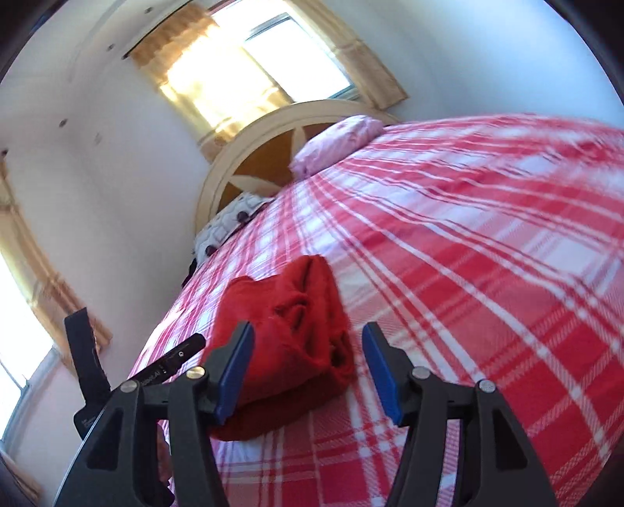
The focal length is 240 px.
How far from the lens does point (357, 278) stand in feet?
0.96

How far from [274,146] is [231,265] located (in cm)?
113.3

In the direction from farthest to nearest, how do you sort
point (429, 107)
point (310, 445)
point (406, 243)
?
point (429, 107) > point (406, 243) > point (310, 445)

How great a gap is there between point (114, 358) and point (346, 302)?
5.470 ft

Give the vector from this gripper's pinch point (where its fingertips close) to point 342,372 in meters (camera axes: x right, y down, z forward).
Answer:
(0.029, 0.049, 0.048)

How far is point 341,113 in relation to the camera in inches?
56.42

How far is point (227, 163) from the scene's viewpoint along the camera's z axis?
5.242 ft

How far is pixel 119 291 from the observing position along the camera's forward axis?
1.44 metres

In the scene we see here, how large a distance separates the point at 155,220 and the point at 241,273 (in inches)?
66.97

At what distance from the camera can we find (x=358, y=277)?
11.57 inches

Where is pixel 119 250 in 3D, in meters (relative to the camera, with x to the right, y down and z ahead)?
(-1.621, -0.135, 1.622)

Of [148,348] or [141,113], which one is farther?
[141,113]

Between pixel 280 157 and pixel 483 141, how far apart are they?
1.46m

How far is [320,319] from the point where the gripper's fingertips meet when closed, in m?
0.08

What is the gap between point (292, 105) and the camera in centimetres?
140.4

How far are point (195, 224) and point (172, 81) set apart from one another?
4.136 ft

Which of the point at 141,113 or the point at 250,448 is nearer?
the point at 250,448

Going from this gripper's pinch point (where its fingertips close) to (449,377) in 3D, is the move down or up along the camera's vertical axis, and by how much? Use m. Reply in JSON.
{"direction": "down", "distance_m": 0.034}

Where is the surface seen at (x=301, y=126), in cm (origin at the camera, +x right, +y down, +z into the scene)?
(-2.8, -98.5, 148.9)

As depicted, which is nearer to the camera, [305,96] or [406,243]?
[406,243]

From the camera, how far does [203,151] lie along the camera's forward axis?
5.133ft

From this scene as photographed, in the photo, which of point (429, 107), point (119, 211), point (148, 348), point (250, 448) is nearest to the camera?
point (250, 448)

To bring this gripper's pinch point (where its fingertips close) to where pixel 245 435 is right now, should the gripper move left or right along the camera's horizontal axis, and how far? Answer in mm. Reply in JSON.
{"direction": "left", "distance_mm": 56}

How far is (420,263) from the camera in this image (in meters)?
0.23

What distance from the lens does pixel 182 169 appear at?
5.377ft

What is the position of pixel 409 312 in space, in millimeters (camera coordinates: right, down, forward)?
(91, 41, 190)

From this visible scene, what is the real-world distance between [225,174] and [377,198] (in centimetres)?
150.2
